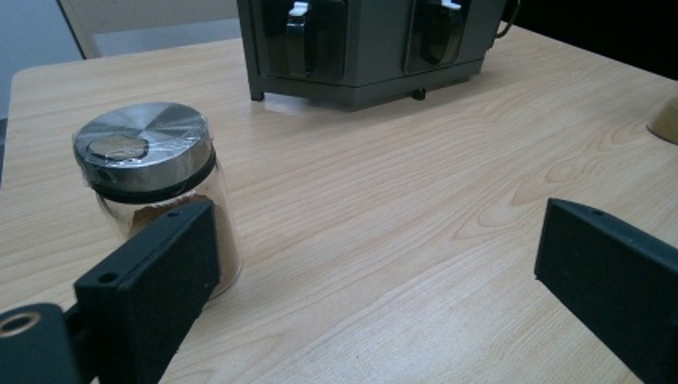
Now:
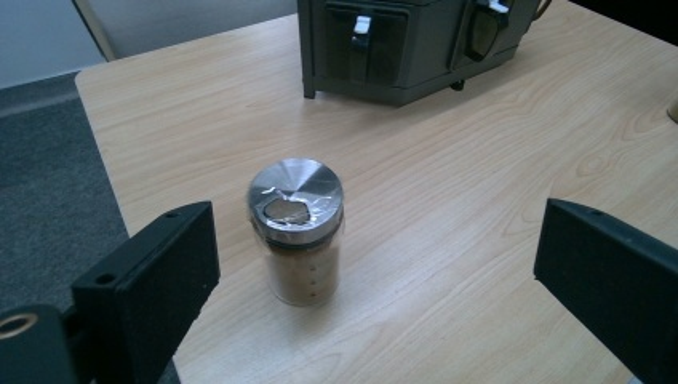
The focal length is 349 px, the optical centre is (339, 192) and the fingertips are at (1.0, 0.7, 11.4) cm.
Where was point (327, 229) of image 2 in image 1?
[175, 175]
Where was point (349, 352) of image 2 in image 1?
[227, 369]
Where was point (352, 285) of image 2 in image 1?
[251, 287]
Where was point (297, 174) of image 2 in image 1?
[149, 113]
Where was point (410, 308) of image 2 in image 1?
[320, 317]
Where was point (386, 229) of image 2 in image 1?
[309, 226]
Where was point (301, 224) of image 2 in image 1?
[130, 161]
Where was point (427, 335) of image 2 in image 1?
[338, 351]
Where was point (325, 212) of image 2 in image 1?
[170, 149]
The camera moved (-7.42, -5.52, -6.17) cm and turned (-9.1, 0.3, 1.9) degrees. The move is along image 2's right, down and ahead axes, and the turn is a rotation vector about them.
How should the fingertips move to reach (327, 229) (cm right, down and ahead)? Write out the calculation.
Same point in image 1: (175, 175)
Lens distortion: small
Corrected for the turn = (175, 175) rotated by (9.1, -0.3, -1.9) degrees = (168, 124)
Shift in x = 168 - 327 = -159 px
Pixels from centre = 168 - 339 = -171 px
Depth = (focal length * move right - pixels from centre * move ahead) / shift = (349 * (-7.42) - (-171) * (-6.17)) / (-159) = (-2589.58 - 1055.07) / (-159) = -3644.65 / (-159) = 22.9 cm
Right of the camera = (x - centre x) * depth / focal length = (327 - 339) * 22.9 / 349 = -0.8 cm
Down from the camera = (y - centre y) * depth / focal length = (229 - 192) * 22.9 / 349 = 2.4 cm
Offset = (right, down, depth) - fingertips = (-0.8, 2.4, 22.9) - (1.0, 0.7, 11.4) = (-1.8, 1.7, 11.5) cm
Would closing now pinch that exact spot? no
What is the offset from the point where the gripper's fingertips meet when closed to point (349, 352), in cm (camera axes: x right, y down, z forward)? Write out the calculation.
Same point in image 1: (227, 369)
Lens distortion: small
Corrected for the turn = (227, 369) rotated by (9.1, -0.3, -1.9) degrees = (237, 308)
Shift in x = 237 - 349 = -112 px
Pixels from centre = 237 - 339 = -102 px
Depth = (focal length * move right - pixels from centre * move ahead) / shift = (349 * (-7.42) - (-102) * (-6.17)) / (-112) = (-2589.58 - 629.34) / (-112) = -3218.92 / (-112) = 28.7 cm
Right of the camera = (x - centre x) * depth / focal length = (349 - 339) * 28.7 / 349 = 0.8 cm
Down from the camera = (y - centre y) * depth / focal length = (352 - 192) * 28.7 / 349 = 13.2 cm
Offset = (right, down, depth) - fingertips = (0.8, 13.2, 28.7) - (1.0, 0.7, 11.4) = (-0.2, 12.5, 17.3) cm
Would closing now pinch that exact spot? no
